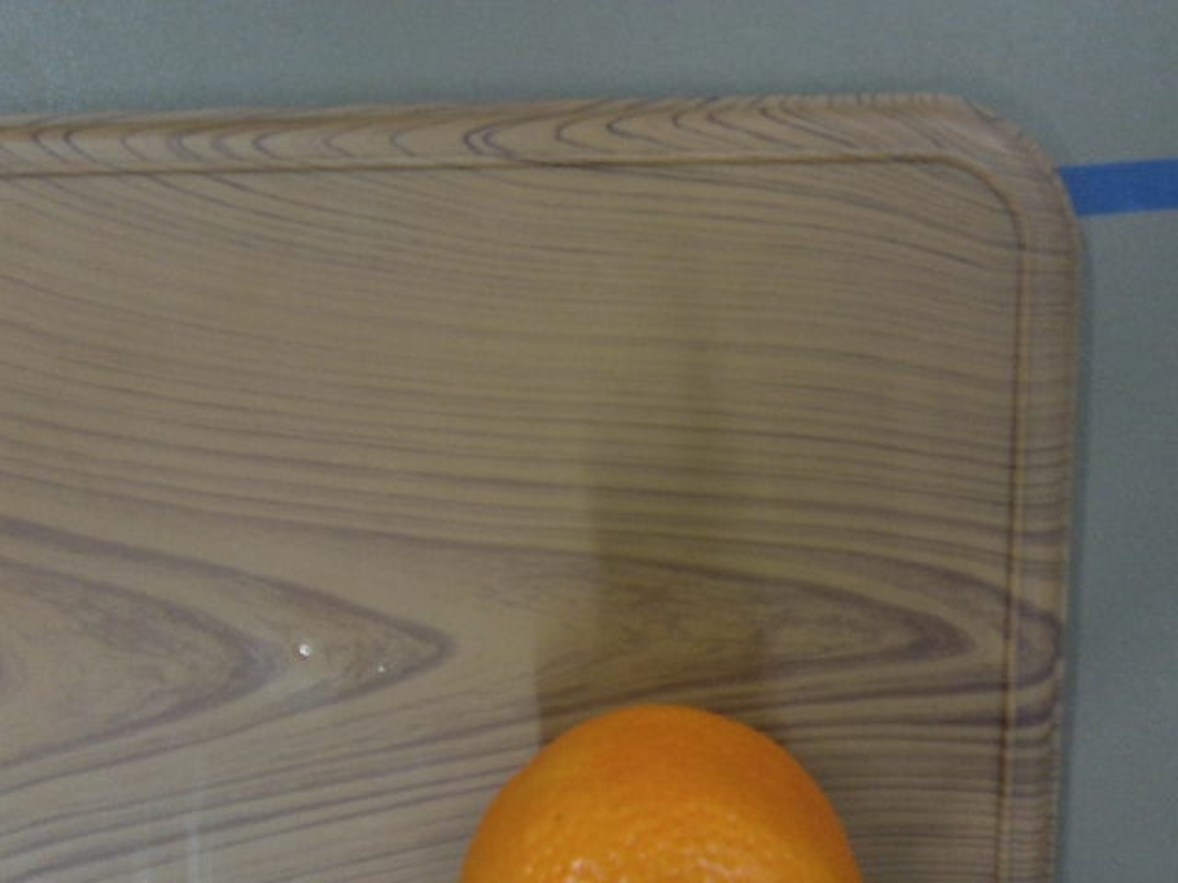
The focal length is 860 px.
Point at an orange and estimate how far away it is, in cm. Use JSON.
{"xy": [663, 801], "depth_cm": 13.4}
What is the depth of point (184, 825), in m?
0.18
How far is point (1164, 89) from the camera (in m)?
0.17
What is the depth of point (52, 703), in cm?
17.9
